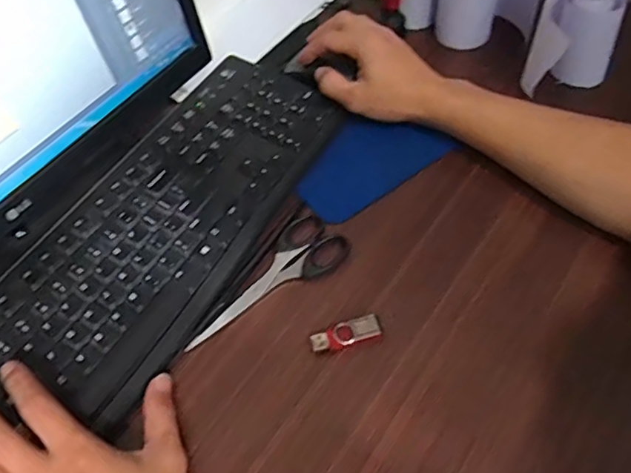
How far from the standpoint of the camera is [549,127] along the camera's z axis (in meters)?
0.475

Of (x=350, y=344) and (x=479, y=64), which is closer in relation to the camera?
(x=350, y=344)

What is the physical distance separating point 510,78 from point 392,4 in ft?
0.498

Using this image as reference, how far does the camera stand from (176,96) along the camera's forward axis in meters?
0.605

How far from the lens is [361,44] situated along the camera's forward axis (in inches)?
20.78

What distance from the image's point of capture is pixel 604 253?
488 millimetres

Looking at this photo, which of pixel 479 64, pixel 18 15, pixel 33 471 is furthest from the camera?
pixel 479 64

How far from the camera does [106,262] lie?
458 millimetres

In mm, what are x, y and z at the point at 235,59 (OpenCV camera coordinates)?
(-86, -191, 600)

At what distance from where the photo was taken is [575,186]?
0.463m

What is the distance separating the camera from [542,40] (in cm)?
52.7

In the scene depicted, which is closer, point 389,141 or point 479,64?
point 389,141

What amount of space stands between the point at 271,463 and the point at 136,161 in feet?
0.936

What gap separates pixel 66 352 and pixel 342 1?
1.692 ft

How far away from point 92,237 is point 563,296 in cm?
38.5

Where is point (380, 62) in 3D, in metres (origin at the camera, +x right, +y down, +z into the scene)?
(0.061, -0.163, 0.524)

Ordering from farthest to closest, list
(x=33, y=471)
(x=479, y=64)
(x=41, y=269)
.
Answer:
(x=479, y=64), (x=41, y=269), (x=33, y=471)

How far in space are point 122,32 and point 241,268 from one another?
208mm

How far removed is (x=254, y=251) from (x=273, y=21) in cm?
37.7

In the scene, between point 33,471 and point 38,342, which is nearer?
point 33,471

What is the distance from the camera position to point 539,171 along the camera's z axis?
0.483 meters

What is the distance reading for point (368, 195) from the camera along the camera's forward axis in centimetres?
51.4

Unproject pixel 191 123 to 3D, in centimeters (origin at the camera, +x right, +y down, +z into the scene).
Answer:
(-12.0, -11.0, 54.1)
